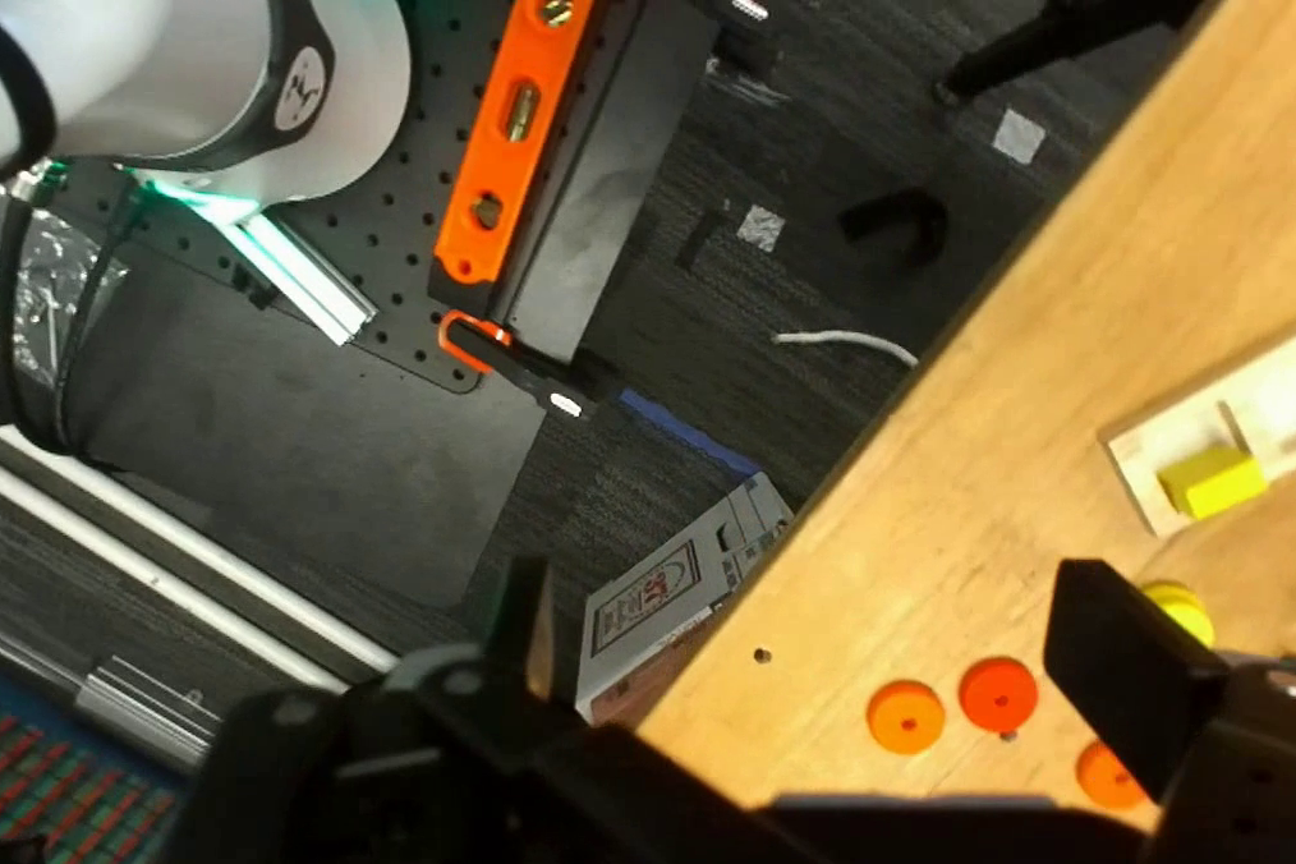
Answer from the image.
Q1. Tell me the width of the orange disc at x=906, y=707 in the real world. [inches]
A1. 1.5 inches

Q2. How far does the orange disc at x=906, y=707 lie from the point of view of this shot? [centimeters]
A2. 46.6 centimeters

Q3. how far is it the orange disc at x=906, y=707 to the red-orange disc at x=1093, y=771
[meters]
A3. 0.101 meters

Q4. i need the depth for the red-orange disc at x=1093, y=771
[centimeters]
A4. 47.1 centimeters

